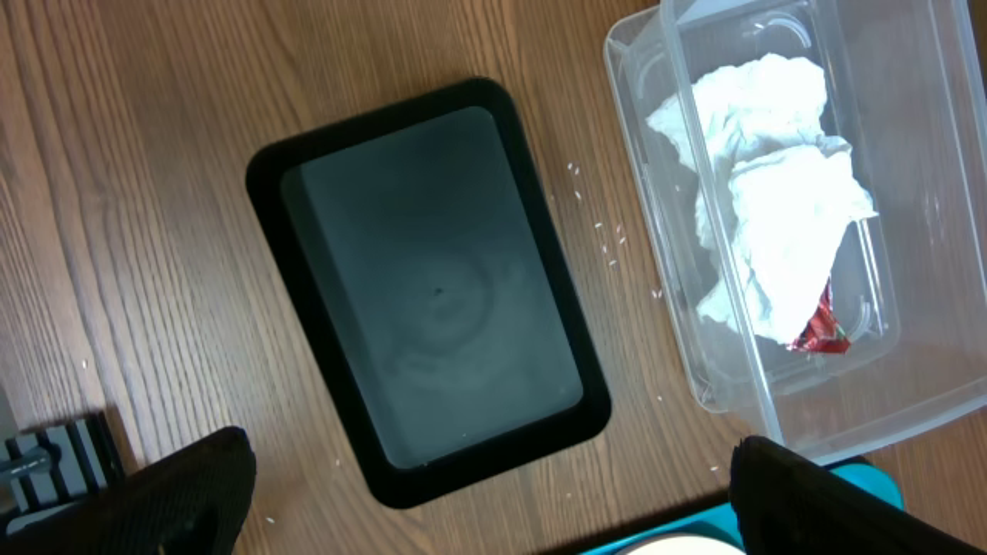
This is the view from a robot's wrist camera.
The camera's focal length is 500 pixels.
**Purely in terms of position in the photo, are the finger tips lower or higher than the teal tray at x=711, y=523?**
higher

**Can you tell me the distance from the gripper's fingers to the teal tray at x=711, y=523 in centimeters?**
42.3 cm

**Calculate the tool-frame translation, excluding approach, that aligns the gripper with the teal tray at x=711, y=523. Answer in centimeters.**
right by 18.7 cm; down by 30.6 cm

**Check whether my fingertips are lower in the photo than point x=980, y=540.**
no

